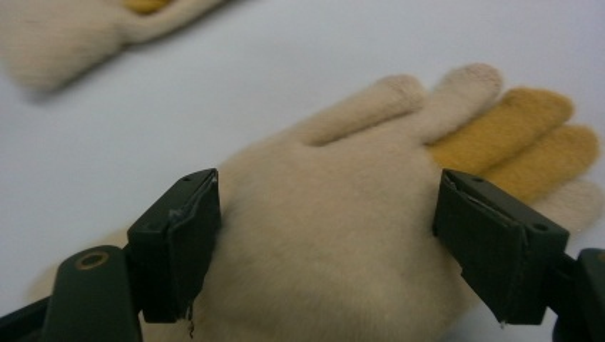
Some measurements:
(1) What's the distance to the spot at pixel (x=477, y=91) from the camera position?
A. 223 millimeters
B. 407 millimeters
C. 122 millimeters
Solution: C
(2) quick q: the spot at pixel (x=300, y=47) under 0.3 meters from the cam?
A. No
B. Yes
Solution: B
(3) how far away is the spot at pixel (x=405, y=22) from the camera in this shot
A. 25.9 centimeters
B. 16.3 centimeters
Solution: B
